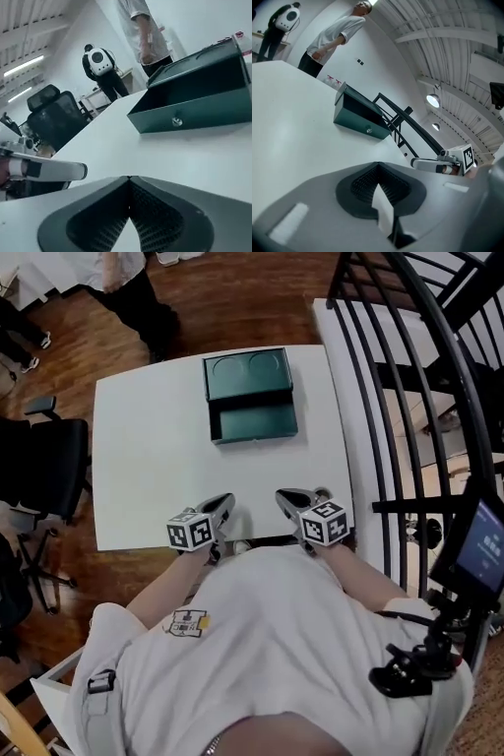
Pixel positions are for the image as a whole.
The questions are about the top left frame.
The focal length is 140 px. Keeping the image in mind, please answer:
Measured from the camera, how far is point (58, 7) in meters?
2.546

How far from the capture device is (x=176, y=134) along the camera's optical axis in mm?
263

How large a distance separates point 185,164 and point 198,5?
254.8 cm

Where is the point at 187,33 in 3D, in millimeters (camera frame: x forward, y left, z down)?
(1975, -1030, -1521)

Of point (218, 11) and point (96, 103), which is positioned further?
point (96, 103)

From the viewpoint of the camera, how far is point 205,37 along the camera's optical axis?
6.104 ft

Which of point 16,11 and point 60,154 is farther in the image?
point 16,11

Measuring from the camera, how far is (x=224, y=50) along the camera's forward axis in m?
0.235

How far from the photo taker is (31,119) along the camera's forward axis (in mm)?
1181

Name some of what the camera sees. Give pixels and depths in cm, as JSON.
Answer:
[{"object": "box", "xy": [199, 99], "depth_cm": 20.3}]

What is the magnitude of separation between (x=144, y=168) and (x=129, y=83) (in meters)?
3.349

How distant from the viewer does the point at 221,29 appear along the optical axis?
64.85 inches

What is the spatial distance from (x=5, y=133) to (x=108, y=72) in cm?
218.7

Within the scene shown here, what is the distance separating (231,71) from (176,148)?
18.8 cm

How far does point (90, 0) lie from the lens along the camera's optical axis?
7.815ft

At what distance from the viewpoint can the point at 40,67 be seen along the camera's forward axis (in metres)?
4.854

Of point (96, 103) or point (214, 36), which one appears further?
point (96, 103)

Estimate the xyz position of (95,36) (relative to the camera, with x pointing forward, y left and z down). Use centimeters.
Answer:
(295.5, 72.0, -207.9)
